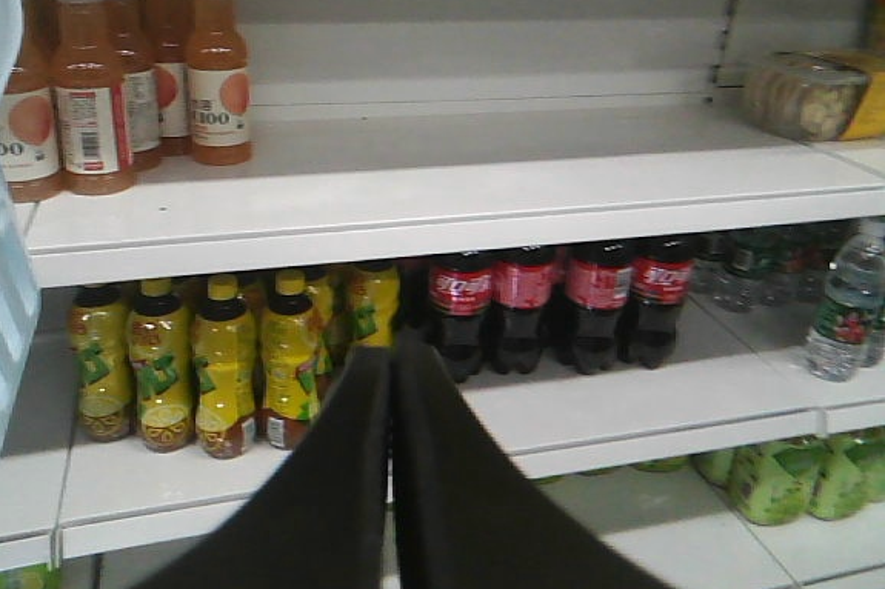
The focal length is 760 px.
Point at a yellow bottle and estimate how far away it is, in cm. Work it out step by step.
Pixel: (162, 319)
Endpoints: (132, 366), (189, 364)
Size in pixels = sqrt((189 - 132)^2 + (366 - 364)^2) = 57 px
Actual size: about 5.7 cm
Depth = focal length * actual size / size in pixels = 760 * 5.7 / 57 = 76.0 cm
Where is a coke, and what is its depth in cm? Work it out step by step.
Pixel: (664, 265)
Endpoints: (630, 293), (683, 305)
Size in pixels = sqrt((683 - 630)^2 + (305 - 293)^2) = 54 px
Actual size: about 7.2 cm
Depth = focal length * actual size / size in pixels = 760 * 7.2 / 54 = 101.3 cm
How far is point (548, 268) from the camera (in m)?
0.935
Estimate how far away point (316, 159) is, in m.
0.852
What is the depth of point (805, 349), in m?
1.030
